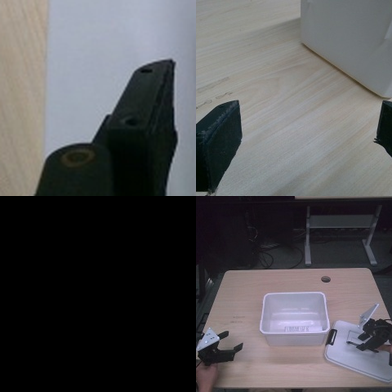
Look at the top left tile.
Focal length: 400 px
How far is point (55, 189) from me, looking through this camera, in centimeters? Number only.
6.7
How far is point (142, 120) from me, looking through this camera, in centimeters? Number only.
7.5
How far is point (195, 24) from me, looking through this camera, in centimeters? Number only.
13.8
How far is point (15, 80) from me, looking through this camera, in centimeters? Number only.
19.2
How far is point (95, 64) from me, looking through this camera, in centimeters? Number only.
15.1
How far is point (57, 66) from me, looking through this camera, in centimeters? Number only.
15.6
